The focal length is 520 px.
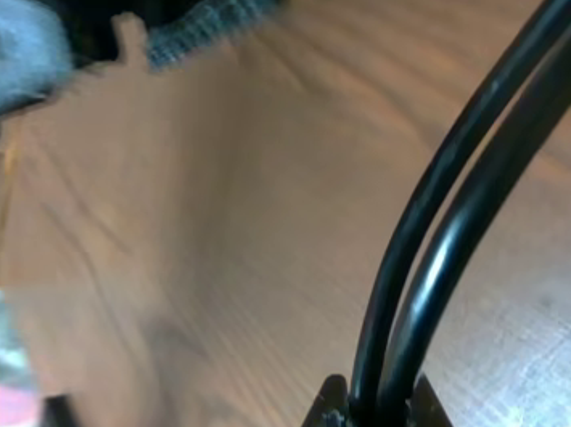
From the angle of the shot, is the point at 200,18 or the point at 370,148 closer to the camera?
the point at 200,18

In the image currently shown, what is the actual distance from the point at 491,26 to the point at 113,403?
1.411 feet

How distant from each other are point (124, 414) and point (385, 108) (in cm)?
35.4

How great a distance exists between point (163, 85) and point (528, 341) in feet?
1.106

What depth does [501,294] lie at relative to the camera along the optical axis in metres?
0.182

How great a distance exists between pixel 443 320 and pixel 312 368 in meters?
0.087

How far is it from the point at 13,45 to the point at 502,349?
0.171 meters

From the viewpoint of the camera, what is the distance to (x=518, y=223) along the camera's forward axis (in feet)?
0.586

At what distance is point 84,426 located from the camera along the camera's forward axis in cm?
52.3

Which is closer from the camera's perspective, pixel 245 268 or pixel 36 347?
pixel 245 268

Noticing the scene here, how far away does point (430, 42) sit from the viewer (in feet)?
0.708

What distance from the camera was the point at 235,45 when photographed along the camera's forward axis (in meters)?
0.340

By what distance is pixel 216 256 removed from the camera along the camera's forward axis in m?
0.346

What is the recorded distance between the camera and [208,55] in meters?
0.368

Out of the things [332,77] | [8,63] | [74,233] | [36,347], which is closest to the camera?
[8,63]

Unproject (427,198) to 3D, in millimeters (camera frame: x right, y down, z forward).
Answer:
(23, -2, 81)

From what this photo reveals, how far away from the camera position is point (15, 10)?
4.61 inches

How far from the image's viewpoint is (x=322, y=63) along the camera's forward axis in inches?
10.69

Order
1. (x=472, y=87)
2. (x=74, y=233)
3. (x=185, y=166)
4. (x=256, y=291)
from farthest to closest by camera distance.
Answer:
1. (x=74, y=233)
2. (x=185, y=166)
3. (x=256, y=291)
4. (x=472, y=87)

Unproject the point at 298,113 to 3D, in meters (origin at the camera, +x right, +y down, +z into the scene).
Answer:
(0.008, -0.054, 0.285)

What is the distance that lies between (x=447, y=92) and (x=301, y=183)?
3.86 inches

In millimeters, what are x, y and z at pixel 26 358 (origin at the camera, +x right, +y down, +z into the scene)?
(-325, 186, 708)

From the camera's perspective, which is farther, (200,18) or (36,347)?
(36,347)
